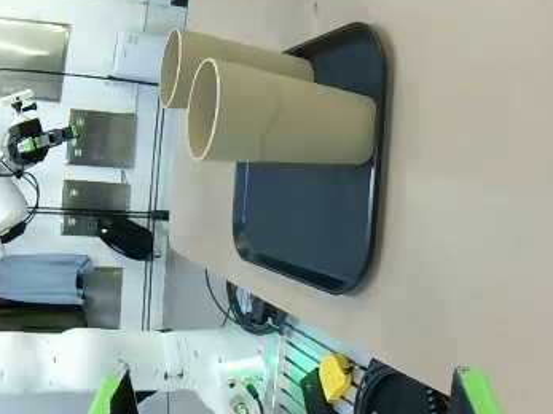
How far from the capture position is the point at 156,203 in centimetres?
440.8

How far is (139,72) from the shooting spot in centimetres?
418.7

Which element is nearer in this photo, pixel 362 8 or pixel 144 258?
pixel 362 8

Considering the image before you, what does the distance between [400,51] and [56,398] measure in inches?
169.81

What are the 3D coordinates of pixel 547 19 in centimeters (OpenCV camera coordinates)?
(18.0, -12.6, 34.2)

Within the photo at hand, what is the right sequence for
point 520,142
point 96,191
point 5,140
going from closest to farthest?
point 520,142 < point 5,140 < point 96,191

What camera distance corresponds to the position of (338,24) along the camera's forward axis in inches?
23.46

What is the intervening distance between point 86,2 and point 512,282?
14.541 feet

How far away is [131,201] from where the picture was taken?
4.34m

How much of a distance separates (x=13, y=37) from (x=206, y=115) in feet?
13.50

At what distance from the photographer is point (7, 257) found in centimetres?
392.2

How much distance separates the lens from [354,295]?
21.25 inches

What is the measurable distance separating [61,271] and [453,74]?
4055 millimetres

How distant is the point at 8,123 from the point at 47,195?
3.25m

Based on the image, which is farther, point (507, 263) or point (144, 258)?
point (144, 258)

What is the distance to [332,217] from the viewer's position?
581mm

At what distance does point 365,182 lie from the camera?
53.3 cm

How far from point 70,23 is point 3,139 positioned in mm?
3435

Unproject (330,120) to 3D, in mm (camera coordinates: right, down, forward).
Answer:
(46, -74, 486)

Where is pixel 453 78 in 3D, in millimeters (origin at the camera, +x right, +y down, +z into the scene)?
(137, -100, 428)

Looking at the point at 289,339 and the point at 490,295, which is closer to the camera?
the point at 490,295

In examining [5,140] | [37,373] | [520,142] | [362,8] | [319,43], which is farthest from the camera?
[5,140]

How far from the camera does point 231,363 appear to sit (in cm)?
99.5
